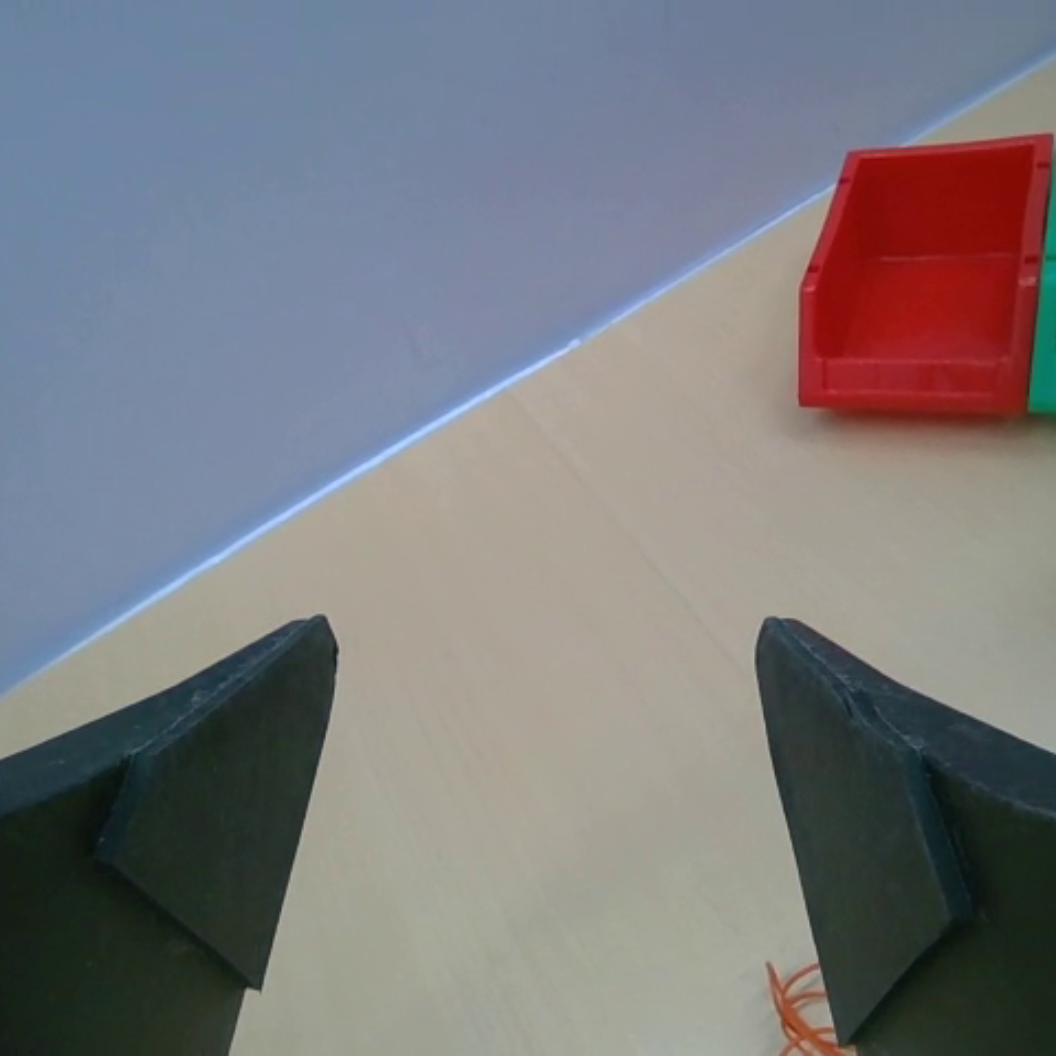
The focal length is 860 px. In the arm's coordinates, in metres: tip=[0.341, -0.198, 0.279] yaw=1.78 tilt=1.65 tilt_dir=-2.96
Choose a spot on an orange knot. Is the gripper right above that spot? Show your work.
Orange knot: at (799, 991)
Going straight down, the gripper lands at: (771, 1030)
Error right in the image ≈ 0.013 m
Error up in the image ≈ 0.013 m
Image right, in the arm's axes = (cos(yaw), sin(yaw)) = (cos(1.78), sin(1.78)) = (-0.208, 0.978)
Image up, in the arm's axes = (-sin(yaw), cos(yaw)) = (-0.978, -0.208)
Move = error right · image right + error up · image up = 0.013 · (-0.208, 0.978) + 0.013 · (-0.978, -0.208) = (-0.015, 0.010) m
New position = tip + move = (0.341, -0.198) + (-0.015, 0.010) = (0.326, -0.188) m
Distance to move = √((-0.015)² + 0.010²) = 0.018 m
Lined up (within 0.02 m)? 0.018 < 0.02, so yes
